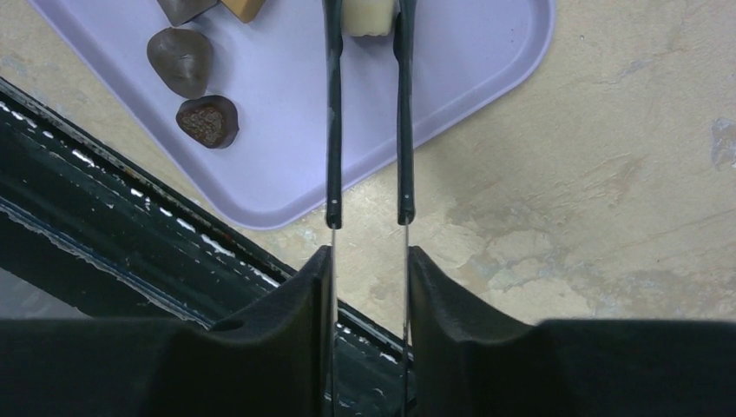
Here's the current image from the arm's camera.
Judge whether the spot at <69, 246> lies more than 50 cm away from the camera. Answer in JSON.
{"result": false}
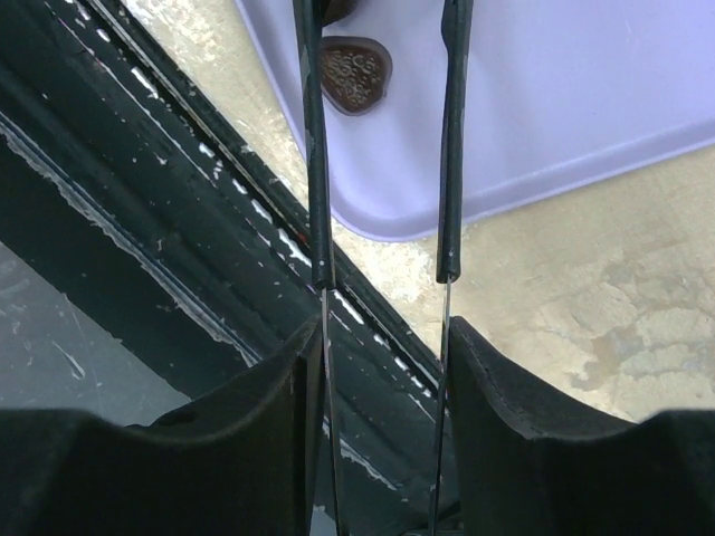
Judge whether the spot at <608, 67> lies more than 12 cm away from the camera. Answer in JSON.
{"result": true}
